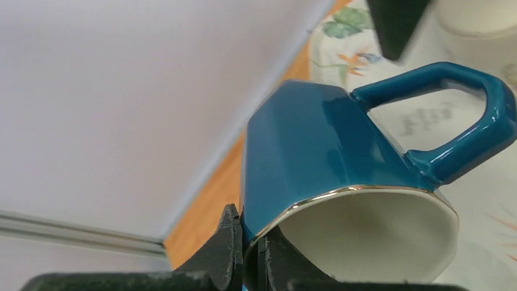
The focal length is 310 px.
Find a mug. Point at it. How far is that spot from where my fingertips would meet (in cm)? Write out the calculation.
Where the fingertips would meet: at (251, 212), depth ≈ 14.9 cm
Mug: at (334, 188), depth ≈ 9.6 cm
Forward = object depth − fingertip depth = 9.6 − 14.9 = -5.3 cm
Right of the fingertips ≈ 2.6 cm
Down from the fingertips ≈ -1.4 cm
Total distance = √(forward² + right² + down²) = √((-5.3)² + 2.6² + (-1.4)²) = 6.1 cm
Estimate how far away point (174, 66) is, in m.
0.510
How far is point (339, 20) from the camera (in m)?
0.508
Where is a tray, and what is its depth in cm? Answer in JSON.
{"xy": [500, 196], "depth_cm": 29.2}
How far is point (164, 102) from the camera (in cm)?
53.9
